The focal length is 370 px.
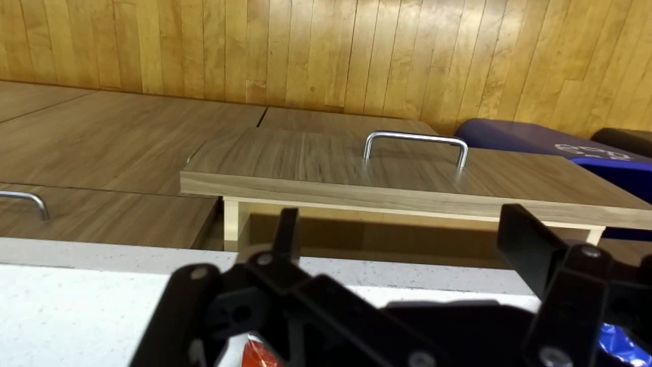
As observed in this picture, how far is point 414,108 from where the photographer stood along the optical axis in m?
1.104

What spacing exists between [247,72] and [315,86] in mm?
195

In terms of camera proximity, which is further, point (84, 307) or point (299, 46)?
point (299, 46)

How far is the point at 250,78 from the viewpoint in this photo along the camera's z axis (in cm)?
105.0

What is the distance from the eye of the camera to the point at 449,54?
105.4cm

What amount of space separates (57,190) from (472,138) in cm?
92.7

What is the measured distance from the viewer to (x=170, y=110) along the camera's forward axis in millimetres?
863

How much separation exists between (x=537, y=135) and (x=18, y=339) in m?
1.012

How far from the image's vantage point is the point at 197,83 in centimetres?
104.8

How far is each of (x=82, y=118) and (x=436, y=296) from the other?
750mm

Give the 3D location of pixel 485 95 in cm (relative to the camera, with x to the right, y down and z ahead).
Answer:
(46.3, -24.9, 110.3)

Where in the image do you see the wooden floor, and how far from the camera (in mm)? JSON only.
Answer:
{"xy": [326, 51], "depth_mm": 1034}

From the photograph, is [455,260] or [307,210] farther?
[455,260]

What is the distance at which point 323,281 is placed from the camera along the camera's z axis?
3.75 inches

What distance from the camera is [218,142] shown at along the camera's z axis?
37.9cm

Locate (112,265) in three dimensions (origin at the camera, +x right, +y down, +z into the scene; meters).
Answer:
(-0.170, 0.067, 0.291)

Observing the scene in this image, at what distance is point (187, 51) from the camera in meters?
1.018

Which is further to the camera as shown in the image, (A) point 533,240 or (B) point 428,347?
(A) point 533,240
